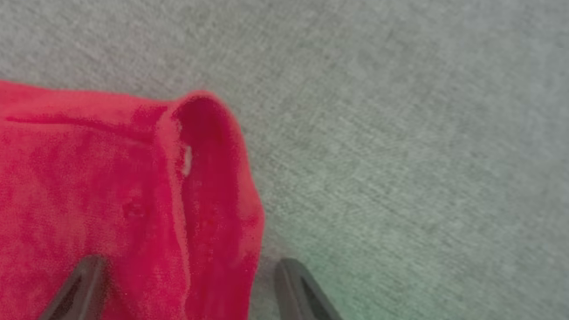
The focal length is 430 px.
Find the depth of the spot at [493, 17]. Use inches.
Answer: 6.1 in
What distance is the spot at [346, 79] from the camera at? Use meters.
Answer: 0.130 m
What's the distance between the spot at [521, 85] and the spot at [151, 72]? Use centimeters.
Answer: 11.1 cm
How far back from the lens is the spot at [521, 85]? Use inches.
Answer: 5.9 in
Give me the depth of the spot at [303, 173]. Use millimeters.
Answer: 118 mm
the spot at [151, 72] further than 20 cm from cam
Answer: no
